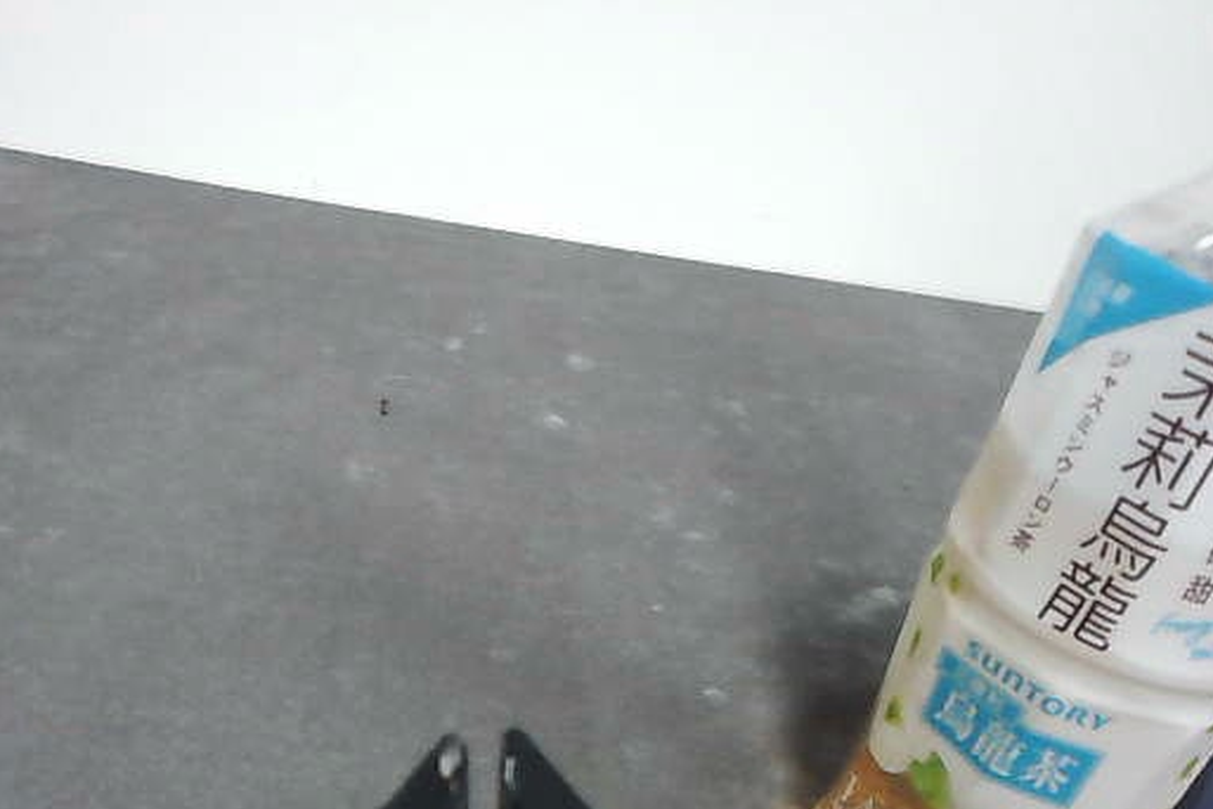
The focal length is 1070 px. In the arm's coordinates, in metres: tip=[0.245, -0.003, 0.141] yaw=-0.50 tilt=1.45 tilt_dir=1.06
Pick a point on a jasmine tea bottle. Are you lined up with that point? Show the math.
Jasmine tea bottle: at (1036, 651)
Where the gripper would land if lowered straight down: below the picture
Gap right in the picture ≈ 0.109 m
Gap up in the picture ≈ 0.076 m
Picture right, in the arm's axes = (cos(yaw), sin(yaw)) = (cos(-0.50), sin(-0.50)) = (0.878, -0.479)
Picture up, in the arm's axes = (-sin(yaw), cos(yaw)) = (0.479, 0.878)
Move = gap right · picture right + gap up · picture up = 0.109 · (0.878, -0.479) + 0.076 · (0.479, 0.878) = (0.132, 0.015) m
Goal = tip + move = (0.245, -0.003) + (0.132, 0.015) = (0.377, 0.012) m
Distance to move = √(0.132² + 0.015²) = 0.133 m
Lined up (within 0.02 m)? 0.133 ≥ 0.02, so no
